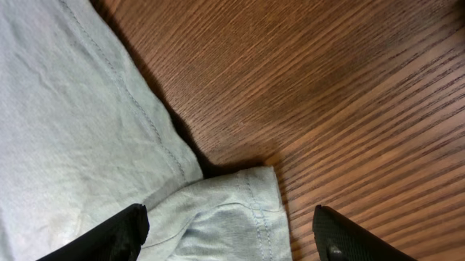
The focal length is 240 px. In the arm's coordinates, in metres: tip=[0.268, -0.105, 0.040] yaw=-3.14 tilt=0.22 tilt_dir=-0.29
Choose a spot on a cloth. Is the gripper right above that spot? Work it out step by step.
Cloth: at (96, 156)
Spot straight below the gripper: (249, 157)
Offset right in the image ≈ -0.113 m
Offset up in the image ≈ -0.014 m
Image right, in the arm's axes = (cos(yaw), sin(yaw)) = (cos(-3.14), sin(-3.14)) = (-1.000, -0.002)
Image up, in the arm's axes = (-sin(yaw), cos(yaw)) = (0.002, -1.000)
Move = offset right × image right + offset up × image up = -0.113 × (-1.000, -0.002) + (-0.014) × (0.002, -1.000) = (0.113, 0.014) m
Target = tip + move = (0.268, -0.105) + (0.113, 0.014) = (0.381, -0.091) m
Distance to move = √(0.113² + 0.014²) = 0.114 m
Lined up (within 0.02 m)? 0.114 ≥ 0.02, so no
